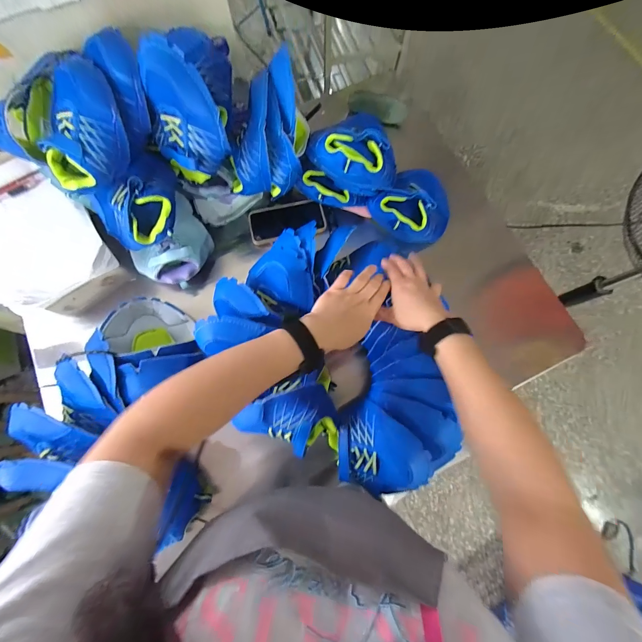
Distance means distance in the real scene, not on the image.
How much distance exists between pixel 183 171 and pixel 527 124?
2064 mm

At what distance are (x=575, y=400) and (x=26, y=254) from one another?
1914mm

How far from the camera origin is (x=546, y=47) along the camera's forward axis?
62.05 inches

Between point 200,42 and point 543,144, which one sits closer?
point 200,42

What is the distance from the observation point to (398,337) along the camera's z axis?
18.94 inches

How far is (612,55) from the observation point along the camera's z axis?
5.063 ft

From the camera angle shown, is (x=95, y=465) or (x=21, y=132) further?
(x=21, y=132)

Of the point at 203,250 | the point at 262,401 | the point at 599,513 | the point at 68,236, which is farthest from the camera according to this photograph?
the point at 599,513

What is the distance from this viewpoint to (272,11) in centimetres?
172.9

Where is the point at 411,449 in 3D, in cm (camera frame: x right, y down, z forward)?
(13.4, 19.0, 44.1)

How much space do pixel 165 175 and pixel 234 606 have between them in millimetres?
621

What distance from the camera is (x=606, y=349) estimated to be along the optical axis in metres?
1.33

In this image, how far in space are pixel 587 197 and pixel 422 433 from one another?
73.74 inches

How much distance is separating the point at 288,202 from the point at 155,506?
60.7 centimetres

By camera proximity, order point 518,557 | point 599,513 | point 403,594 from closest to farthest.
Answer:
point 403,594
point 518,557
point 599,513

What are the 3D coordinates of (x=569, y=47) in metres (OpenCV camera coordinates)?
(1.319, -1.451, 1.584)

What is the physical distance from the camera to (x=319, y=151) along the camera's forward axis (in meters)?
0.53

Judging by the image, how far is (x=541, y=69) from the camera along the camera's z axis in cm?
160.9

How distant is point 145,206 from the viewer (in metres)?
0.51

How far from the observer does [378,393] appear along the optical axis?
19.20 inches

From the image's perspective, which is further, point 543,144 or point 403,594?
point 543,144

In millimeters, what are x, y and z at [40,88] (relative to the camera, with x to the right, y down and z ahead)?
(-437, -363, 465)

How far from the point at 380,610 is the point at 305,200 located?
0.67 metres
